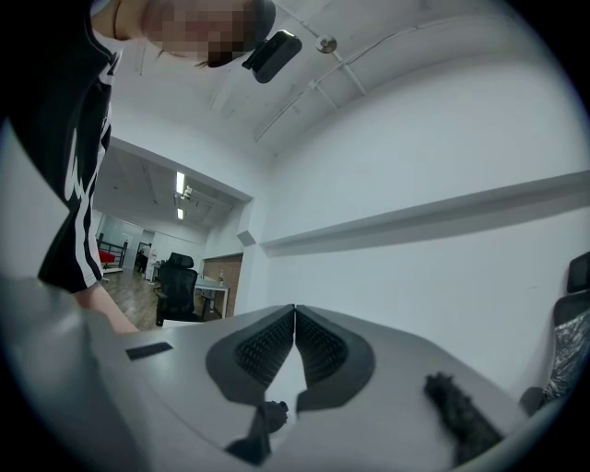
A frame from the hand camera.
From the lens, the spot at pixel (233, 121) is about 169 cm away.
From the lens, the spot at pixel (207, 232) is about 564 cm away.
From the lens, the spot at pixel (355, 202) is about 87 cm away.
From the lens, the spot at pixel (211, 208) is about 382 cm away.
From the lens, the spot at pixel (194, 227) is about 537 cm away.
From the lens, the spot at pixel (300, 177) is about 143 cm away.
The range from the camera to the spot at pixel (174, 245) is 475 cm.
